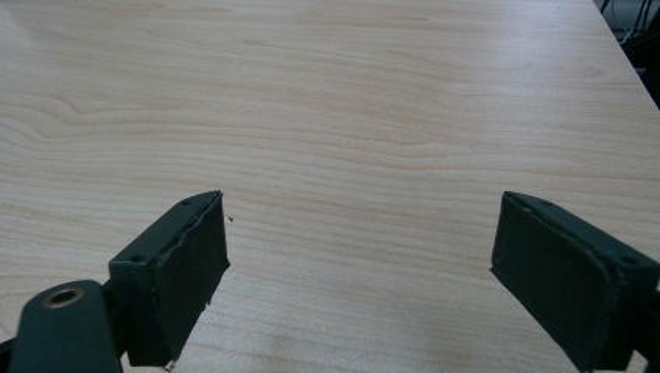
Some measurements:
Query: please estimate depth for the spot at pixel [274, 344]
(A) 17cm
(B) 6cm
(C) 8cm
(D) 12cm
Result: (D) 12cm
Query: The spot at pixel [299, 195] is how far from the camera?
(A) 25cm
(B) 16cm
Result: (B) 16cm
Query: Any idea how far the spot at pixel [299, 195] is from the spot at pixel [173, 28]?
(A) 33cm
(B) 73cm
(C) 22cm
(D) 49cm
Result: (C) 22cm
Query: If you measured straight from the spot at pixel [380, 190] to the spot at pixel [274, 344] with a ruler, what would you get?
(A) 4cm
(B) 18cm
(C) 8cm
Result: (C) 8cm
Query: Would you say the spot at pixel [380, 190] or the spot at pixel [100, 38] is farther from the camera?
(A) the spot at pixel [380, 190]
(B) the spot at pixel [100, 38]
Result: (B) the spot at pixel [100, 38]
